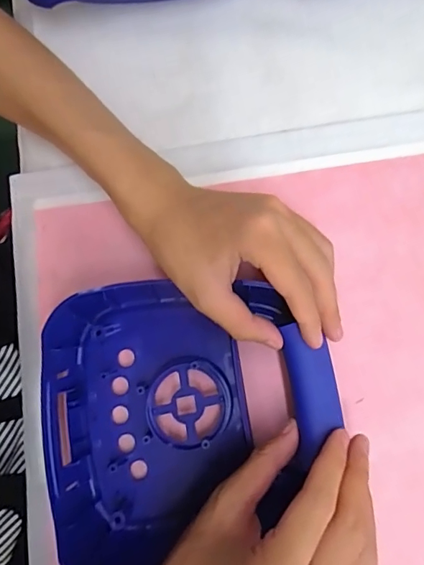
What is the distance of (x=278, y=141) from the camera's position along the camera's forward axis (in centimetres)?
31.7

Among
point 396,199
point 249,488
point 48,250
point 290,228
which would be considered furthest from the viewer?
point 48,250

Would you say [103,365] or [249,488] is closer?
[249,488]

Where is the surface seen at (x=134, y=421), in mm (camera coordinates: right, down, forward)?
(-50, 88, 335)

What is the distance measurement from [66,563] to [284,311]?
190 mm

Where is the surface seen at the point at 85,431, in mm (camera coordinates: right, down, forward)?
(-82, 93, 334)

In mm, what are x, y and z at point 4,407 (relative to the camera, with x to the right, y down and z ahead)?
(-180, 101, 447)

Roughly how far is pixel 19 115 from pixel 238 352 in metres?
0.226

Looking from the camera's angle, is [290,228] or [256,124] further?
[256,124]

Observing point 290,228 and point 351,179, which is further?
point 351,179

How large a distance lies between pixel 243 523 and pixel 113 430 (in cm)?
11.0

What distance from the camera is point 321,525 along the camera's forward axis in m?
0.238

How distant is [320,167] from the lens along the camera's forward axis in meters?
0.314

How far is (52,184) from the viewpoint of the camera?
1.123ft

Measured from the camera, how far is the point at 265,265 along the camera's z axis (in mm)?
247

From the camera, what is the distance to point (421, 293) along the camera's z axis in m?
0.307

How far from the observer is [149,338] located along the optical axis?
33.3 cm

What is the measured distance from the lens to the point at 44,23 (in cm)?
34.7

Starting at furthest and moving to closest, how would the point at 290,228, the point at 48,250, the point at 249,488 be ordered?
1. the point at 48,250
2. the point at 249,488
3. the point at 290,228

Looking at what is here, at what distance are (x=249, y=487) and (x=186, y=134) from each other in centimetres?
23.3

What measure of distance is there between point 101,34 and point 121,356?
0.254 m

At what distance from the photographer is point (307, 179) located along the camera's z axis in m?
0.314

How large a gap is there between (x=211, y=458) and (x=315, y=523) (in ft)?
0.367
